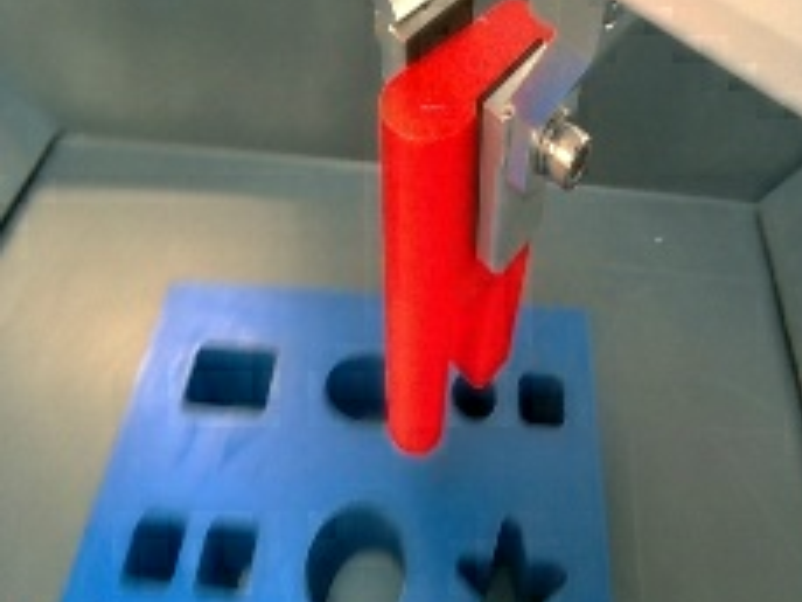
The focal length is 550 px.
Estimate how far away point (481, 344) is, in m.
0.18
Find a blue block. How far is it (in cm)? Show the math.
Pixel: (253, 456)
Edges: (89, 525), (604, 525)
Size in the image = 604 - 89 = 515 px
Actual size ≈ 22.8 cm
Distance from the camera = focal length * actual size / size in the image = 550 * 22.8 / 515 = 24.3 cm
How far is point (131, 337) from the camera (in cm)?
34.4
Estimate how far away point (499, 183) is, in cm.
12.1
